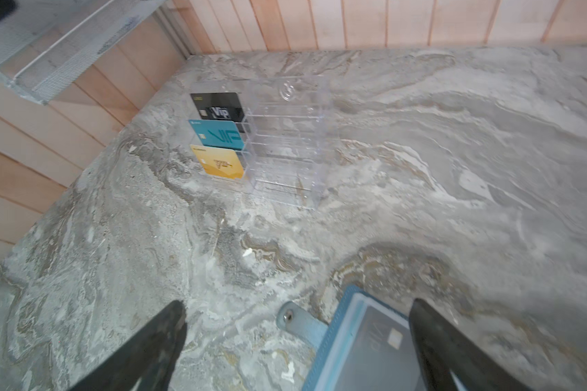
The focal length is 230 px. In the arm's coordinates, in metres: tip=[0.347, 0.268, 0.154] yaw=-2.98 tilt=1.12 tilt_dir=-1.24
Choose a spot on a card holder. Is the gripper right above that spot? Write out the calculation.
Card holder: at (353, 335)
Going straight down, the gripper lands at: (343, 335)
Offset right in the image ≈ 0.009 m
Offset up in the image ≈ 0.000 m
Image right, in the arm's axes = (cos(yaw), sin(yaw)) = (cos(-2.98), sin(-2.98)) = (-0.987, -0.161)
Image up, in the arm's axes = (-sin(yaw), cos(yaw)) = (0.161, -0.987)
Move = offset right × image right + offset up × image up = 0.009 × (-0.987, -0.161) + 0.000 × (0.161, -0.987) = (-0.009, -0.001) m
Goal = tip + move = (0.347, 0.268) + (-0.009, -0.001) = (0.338, 0.267) m
Distance to move = √((-0.009)² + (-0.001)²) = 0.009 m
Lined up (within 0.02 m)? 0.009 < 0.02, so yes
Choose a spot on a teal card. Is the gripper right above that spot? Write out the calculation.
Teal card: at (219, 134)
Going straight down, the gripper lands at: (343, 335)
Offset right in the image ≈ -0.135 m
Offset up in the image ≈ 0.224 m
Image right, in the arm's axes = (cos(yaw), sin(yaw)) = (cos(-2.98), sin(-2.98)) = (-0.987, -0.161)
Image up, in the arm's axes = (-sin(yaw), cos(yaw)) = (0.161, -0.987)
Move = offset right × image right + offset up × image up = -0.135 × (-0.987, -0.161) + 0.224 × (0.161, -0.987) = (0.169, -0.199) m
Goal = tip + move = (0.347, 0.268) + (0.169, -0.199) = (0.516, 0.069) m
Distance to move = √(0.169² + (-0.199)²) = 0.261 m
Lined up (within 0.02 m)? 0.261 ≥ 0.02, so no
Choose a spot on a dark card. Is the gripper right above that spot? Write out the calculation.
Dark card: at (381, 350)
Going straight down, the gripper lands at: (343, 335)
Offset right in the image ≈ 0.029 m
Offset up in the image ≈ -0.010 m
Image right, in the arm's axes = (cos(yaw), sin(yaw)) = (cos(-2.98), sin(-2.98)) = (-0.987, -0.161)
Image up, in the arm's axes = (-sin(yaw), cos(yaw)) = (0.161, -0.987)
Move = offset right × image right + offset up × image up = 0.029 × (-0.987, -0.161) + (-0.010) × (0.161, -0.987) = (-0.030, 0.005) m
Goal = tip + move = (0.347, 0.268) + (-0.030, 0.005) = (0.317, 0.273) m
Distance to move = √((-0.030)² + 0.005²) = 0.030 m
Lined up (within 0.02 m)? 0.030 ≥ 0.02, so no
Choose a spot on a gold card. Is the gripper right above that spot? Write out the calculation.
Gold card: at (219, 161)
Going straight down, the gripper lands at: (343, 335)
Offset right in the image ≈ -0.146 m
Offset up in the image ≈ 0.199 m
Image right, in the arm's axes = (cos(yaw), sin(yaw)) = (cos(-2.98), sin(-2.98)) = (-0.987, -0.161)
Image up, in the arm's axes = (-sin(yaw), cos(yaw)) = (0.161, -0.987)
Move = offset right × image right + offset up × image up = -0.146 × (-0.987, -0.161) + 0.199 × (0.161, -0.987) = (0.176, -0.173) m
Goal = tip + move = (0.347, 0.268) + (0.176, -0.173) = (0.523, 0.095) m
Distance to move = √(0.176² + (-0.173)²) = 0.247 m
Lined up (within 0.02 m)? 0.247 ≥ 0.02, so no
